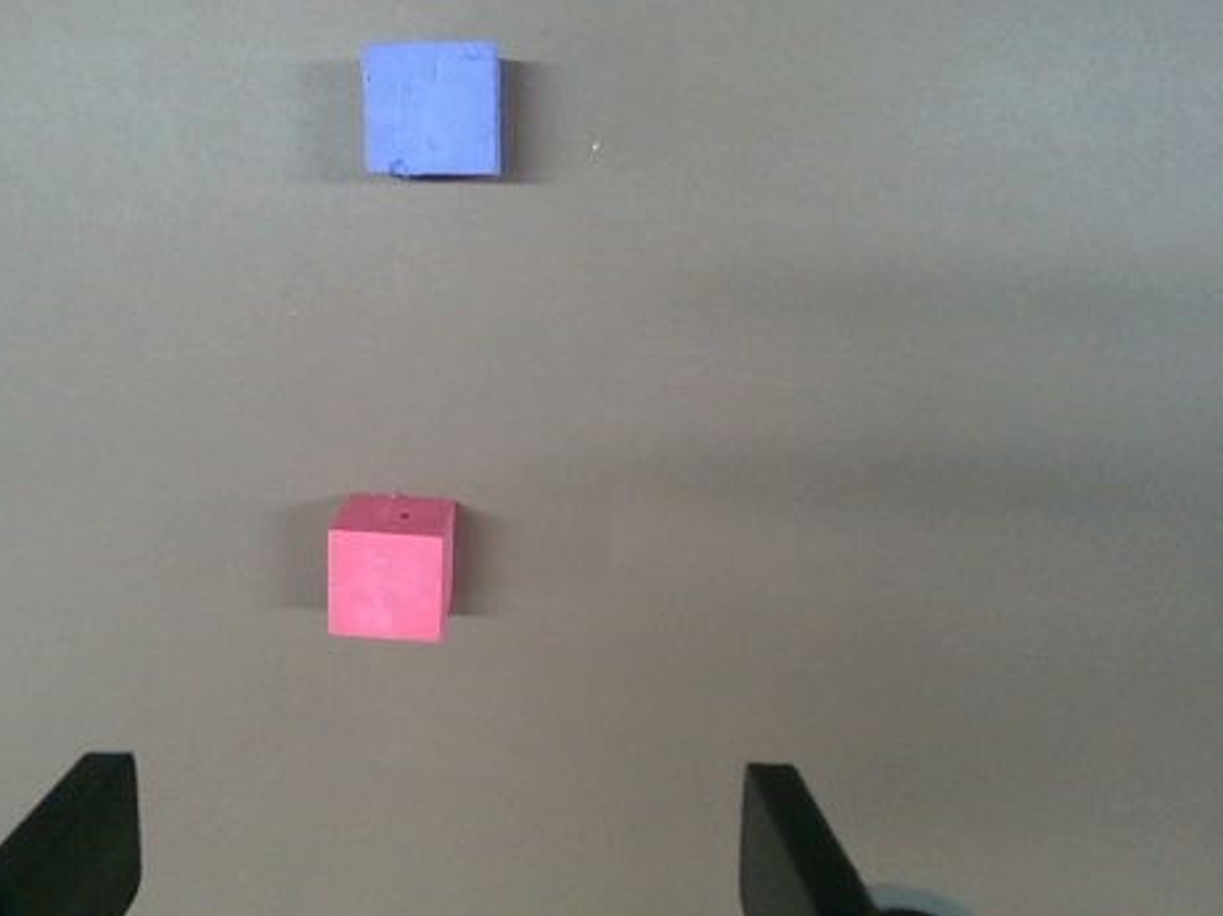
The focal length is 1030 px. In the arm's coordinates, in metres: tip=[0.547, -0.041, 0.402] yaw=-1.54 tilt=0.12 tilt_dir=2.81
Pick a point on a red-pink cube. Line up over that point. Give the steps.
Red-pink cube: at (387, 541)
Going straight down, the gripper lands at: (519, 395)
Offset right in the picture ≈ -0.067 m
Offset up in the picture ≈ -0.066 m
Picture right, in the arm's axes = (cos(yaw), sin(yaw)) = (cos(-1.54), sin(-1.54)) = (0.031, -1.000)
Picture up, in the arm's axes = (-sin(yaw), cos(yaw)) = (1.000, 0.031)
Move = offset right × picture right + offset up × picture up = -0.067 × (0.031, -1.000) + (-0.066) × (1.000, 0.031) = (-0.068, 0.065) m
Target = tip + move = (0.547, -0.041) + (-0.068, 0.065) = (0.479, 0.024) m
Distance to move = √((-0.068)² + 0.065²) = 0.094 m
Lined up before moving (within 0.02 m)? 0.094 ≥ 0.02, so no
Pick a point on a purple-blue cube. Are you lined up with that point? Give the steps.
Purple-blue cube: at (430, 91)
Going straight down, the gripper lands at: (519, 395)
Offset right in the picture ≈ -0.037 m
Offset up in the picture ≈ 0.153 m
Picture right, in the arm's axes = (cos(yaw), sin(yaw)) = (cos(-1.54), sin(-1.54)) = (0.031, -1.000)
Picture up, in the arm's axes = (-sin(yaw), cos(yaw)) = (1.000, 0.031)
Move = offset right × picture right + offset up × picture up = -0.037 × (0.031, -1.000) + 0.153 × (1.000, 0.031) = (0.152, 0.042) m
Target = tip + move = (0.547, -0.041) + (0.152, 0.042) = (0.699, 0.001) m
Distance to move = √(0.152² + 0.042²) = 0.158 m
Lined up (within 0.02 m)? 0.158 ≥ 0.02, so no
